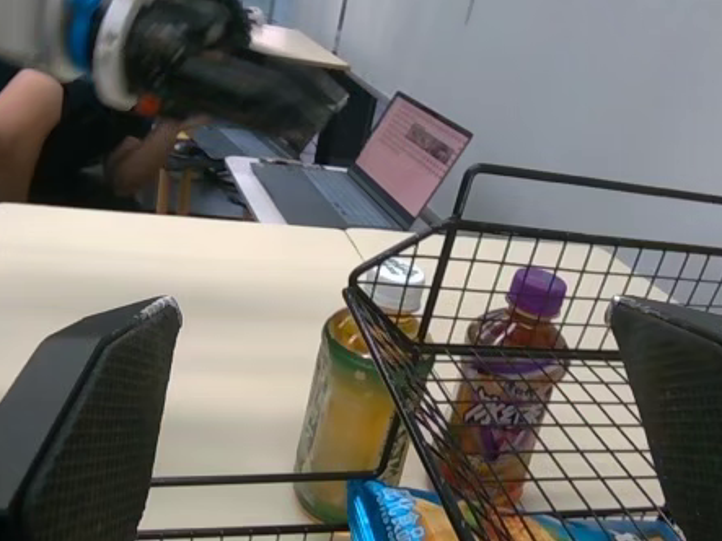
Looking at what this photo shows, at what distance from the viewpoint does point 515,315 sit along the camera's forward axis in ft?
1.154

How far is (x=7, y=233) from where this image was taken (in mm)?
603

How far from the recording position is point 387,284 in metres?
0.256

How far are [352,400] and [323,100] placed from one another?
5.92 inches

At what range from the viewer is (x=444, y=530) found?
265 mm

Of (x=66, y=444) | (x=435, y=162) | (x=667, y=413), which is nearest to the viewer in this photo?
(x=66, y=444)

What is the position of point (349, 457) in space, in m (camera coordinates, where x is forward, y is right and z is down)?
(0.340, -0.006, 0.099)

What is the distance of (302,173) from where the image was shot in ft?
4.497

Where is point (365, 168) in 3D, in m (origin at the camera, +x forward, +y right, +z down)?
(1.353, 0.010, -0.216)

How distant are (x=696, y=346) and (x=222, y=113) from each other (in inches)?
10.46

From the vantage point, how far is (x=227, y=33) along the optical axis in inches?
12.30

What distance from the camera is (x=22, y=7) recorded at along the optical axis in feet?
1.018

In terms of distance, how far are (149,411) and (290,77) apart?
0.244m

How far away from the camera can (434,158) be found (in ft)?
3.849

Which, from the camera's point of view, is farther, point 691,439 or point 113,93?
point 113,93

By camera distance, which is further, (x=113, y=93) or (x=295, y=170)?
(x=295, y=170)

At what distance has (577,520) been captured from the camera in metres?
0.292

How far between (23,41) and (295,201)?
0.888 m

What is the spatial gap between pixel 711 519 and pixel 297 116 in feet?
0.845

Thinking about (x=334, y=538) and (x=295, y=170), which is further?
(x=295, y=170)

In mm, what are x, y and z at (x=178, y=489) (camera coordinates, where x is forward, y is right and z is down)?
(360, -103, 124)

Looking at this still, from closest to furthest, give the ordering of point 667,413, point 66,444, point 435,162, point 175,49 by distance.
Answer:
point 66,444 → point 667,413 → point 175,49 → point 435,162

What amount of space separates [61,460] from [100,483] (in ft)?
0.033
